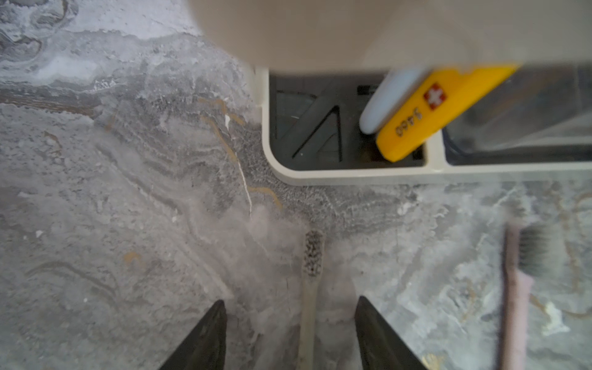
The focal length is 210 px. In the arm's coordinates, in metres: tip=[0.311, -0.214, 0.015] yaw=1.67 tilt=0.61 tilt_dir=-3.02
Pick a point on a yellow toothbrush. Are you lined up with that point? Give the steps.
Yellow toothbrush: pixel (451, 90)
Going straight down, the gripper lands at: (290, 304)
Error right in the picture ≈ 0.044 m
Error up in the picture ≈ 0.069 m
Picture right, in the arm's axes = (cos(yaw), sin(yaw)) = (cos(1.67), sin(1.67)) = (-0.099, 0.995)
Picture up, in the arm's axes = (-sin(yaw), cos(yaw)) = (-0.995, -0.099)
Move = error right × picture right + error up × picture up = 0.044 × (-0.099, 0.995) + 0.069 × (-0.995, -0.099) = (-0.073, 0.037) m
Target = tip + move = (0.311, -0.214) + (-0.073, 0.037) = (0.238, -0.177) m
Length of the move = √((-0.073)² + 0.037²) = 0.082 m
Lined up (within 0.02 m)? 0.082 ≥ 0.02, so no
